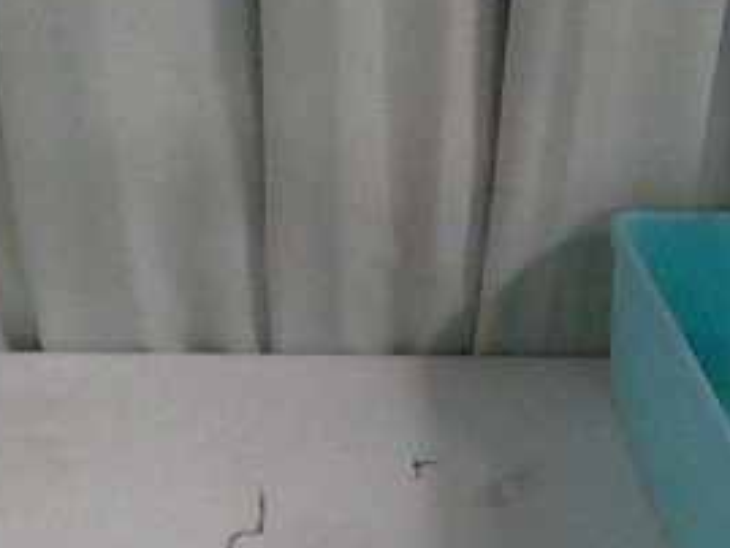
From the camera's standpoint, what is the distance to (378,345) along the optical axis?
63.7 centimetres

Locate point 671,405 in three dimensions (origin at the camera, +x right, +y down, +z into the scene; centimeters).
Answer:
(13.5, 5.8, 47.1)

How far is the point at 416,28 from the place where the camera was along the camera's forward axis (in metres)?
0.537

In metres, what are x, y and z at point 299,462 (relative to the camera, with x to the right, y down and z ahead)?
(-0.033, 0.096, 0.548)

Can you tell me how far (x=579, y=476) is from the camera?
0.534 m

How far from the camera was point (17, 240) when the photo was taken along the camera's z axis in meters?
0.603

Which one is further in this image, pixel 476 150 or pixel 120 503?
pixel 476 150

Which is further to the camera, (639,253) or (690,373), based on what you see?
(639,253)

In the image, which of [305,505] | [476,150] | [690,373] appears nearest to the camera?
[690,373]

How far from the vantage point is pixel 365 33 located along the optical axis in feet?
1.748

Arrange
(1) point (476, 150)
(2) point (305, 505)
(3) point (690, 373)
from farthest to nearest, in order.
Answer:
1. (1) point (476, 150)
2. (2) point (305, 505)
3. (3) point (690, 373)

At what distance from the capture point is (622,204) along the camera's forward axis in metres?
0.580

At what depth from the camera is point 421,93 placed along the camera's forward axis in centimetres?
55.5

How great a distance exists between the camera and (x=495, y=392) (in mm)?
604

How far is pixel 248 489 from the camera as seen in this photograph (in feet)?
1.731

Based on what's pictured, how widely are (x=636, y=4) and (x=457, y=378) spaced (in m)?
0.223

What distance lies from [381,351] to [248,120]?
0.520 ft

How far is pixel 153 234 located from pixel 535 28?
0.231m

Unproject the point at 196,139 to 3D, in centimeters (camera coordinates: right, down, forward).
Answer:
(-8.6, -6.8, 57.1)

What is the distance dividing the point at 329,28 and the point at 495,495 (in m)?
0.238

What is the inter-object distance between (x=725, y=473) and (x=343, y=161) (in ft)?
0.848

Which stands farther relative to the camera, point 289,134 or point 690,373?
point 289,134

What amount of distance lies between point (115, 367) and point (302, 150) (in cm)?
17.4
